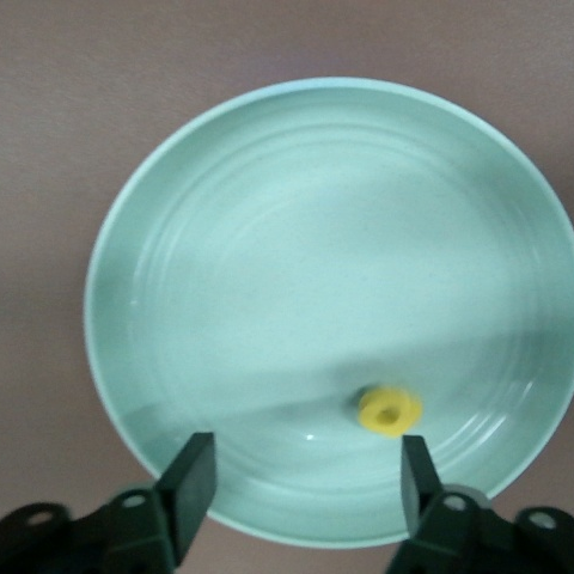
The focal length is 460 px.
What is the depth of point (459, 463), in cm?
21.3
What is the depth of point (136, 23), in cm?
17.3
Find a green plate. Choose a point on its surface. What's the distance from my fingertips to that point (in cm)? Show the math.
Where the fingertips would meet: at (310, 457), depth ≈ 16.4 cm
Green plate: at (195, 214), depth ≈ 18.4 cm
Forward = object depth − fingertip depth = 18.4 − 16.4 = 2.0 cm
Right of the fingertips ≈ -4.7 cm
Down from the fingertips ≈ -8.9 cm
Total distance = √(forward² + right² + down²) = √(2.0² + (-4.7)² + (-8.9)²) = 10.3 cm
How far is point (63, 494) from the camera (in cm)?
23.1
